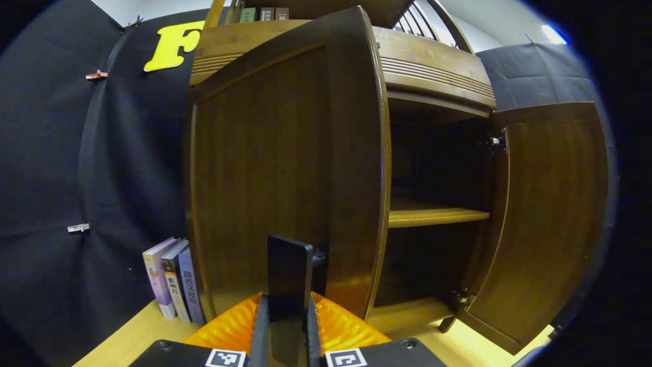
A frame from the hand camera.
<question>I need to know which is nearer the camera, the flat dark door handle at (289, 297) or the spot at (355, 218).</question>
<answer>The flat dark door handle at (289, 297).</answer>
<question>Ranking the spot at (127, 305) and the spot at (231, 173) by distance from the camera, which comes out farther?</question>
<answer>The spot at (127, 305).</answer>
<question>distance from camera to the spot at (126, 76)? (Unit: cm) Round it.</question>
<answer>~54 centimetres.</answer>
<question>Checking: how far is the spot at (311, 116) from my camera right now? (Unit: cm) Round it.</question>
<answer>~16 centimetres.</answer>
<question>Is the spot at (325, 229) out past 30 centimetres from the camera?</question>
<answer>No.</answer>
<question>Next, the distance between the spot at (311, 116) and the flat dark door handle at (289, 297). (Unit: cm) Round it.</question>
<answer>~14 centimetres.</answer>
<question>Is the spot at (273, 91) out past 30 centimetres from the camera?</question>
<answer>No.</answer>
